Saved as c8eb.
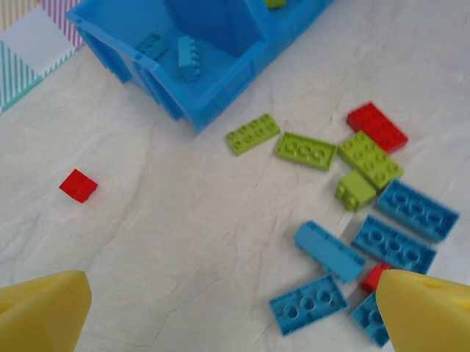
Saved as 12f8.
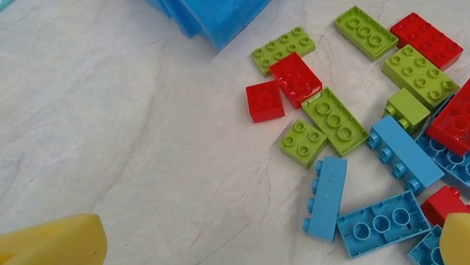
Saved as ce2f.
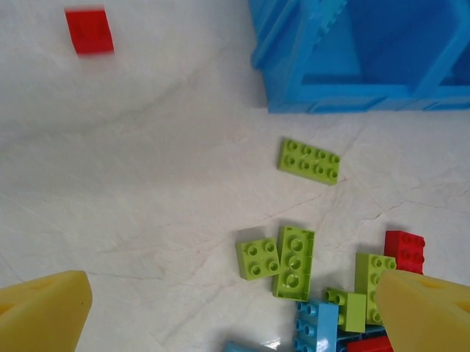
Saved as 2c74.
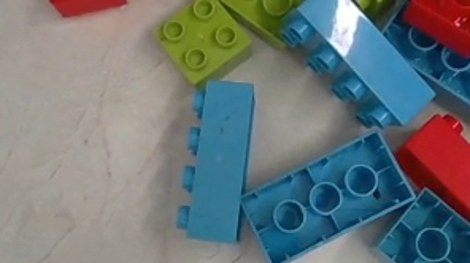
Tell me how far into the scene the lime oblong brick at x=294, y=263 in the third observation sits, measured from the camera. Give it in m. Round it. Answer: 0.27
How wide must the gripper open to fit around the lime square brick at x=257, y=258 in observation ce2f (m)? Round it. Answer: 0.03
